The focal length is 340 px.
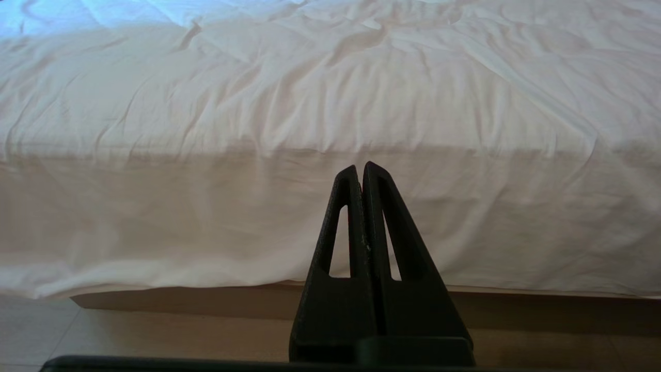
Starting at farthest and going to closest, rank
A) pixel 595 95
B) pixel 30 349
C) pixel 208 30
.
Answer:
1. pixel 30 349
2. pixel 208 30
3. pixel 595 95

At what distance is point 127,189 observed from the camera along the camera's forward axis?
400mm

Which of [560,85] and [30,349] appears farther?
[30,349]

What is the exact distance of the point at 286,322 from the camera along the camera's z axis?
0.76 metres

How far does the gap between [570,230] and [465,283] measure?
0.15m

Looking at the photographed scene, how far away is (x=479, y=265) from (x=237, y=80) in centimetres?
38.7

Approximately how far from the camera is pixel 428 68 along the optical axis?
398mm

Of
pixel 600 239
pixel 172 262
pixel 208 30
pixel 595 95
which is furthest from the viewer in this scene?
pixel 208 30

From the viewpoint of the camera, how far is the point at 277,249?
17.18 inches

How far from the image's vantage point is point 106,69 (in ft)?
1.43

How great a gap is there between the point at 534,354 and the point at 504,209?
53.4 cm

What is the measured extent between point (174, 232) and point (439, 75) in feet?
1.28

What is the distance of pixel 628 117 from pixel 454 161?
18.1 centimetres

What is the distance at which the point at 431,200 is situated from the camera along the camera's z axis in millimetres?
376

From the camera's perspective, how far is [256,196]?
15.41 inches

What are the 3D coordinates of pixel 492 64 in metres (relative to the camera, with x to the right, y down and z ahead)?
(0.197, -0.154, 0.405)

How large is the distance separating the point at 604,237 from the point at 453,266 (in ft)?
0.57

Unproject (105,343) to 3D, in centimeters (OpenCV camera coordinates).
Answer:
(-51.1, 34.7, 75.0)

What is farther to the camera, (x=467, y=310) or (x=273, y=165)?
(x=467, y=310)

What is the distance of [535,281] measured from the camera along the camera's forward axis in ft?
1.48

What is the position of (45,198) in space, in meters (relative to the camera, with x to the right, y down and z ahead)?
(-0.372, 0.010, 0.431)

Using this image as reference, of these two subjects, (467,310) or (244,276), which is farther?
(467,310)

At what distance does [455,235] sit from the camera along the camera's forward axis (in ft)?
1.33
